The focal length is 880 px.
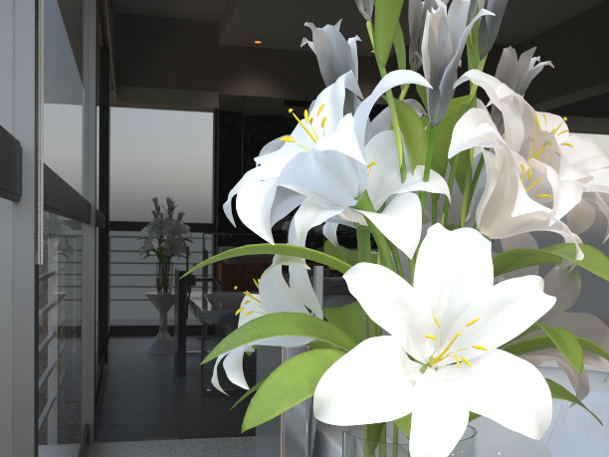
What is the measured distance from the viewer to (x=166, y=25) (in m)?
4.13

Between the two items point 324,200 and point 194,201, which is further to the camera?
point 194,201

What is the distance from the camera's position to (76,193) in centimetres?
289

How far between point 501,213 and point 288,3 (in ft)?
11.9

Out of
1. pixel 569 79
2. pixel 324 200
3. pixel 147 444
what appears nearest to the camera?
pixel 324 200

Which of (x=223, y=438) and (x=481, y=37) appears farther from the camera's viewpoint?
(x=223, y=438)

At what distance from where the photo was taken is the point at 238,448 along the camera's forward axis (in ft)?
12.9

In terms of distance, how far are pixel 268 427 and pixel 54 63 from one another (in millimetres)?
1803

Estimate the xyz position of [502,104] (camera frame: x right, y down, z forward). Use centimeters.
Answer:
(19, -12, 86)

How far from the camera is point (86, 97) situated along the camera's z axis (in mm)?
4761

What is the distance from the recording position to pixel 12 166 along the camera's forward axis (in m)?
1.32

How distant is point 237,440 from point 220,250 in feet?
2.91

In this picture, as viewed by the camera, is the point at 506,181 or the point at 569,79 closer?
the point at 506,181

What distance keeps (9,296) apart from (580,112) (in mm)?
3392

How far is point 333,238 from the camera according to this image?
1036 millimetres

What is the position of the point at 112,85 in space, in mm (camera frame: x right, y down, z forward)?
(-853, -638, 4078)

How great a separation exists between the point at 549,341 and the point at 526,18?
3875 millimetres

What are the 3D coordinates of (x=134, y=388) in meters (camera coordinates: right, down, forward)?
(-0.77, 0.73, 4.08)

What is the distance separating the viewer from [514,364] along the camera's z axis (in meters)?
0.73

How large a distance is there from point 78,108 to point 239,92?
0.74 m

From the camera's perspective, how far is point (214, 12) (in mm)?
4170

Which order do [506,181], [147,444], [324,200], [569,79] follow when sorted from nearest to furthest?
[506,181] → [324,200] → [147,444] → [569,79]

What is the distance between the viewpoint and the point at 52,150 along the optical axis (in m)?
3.14
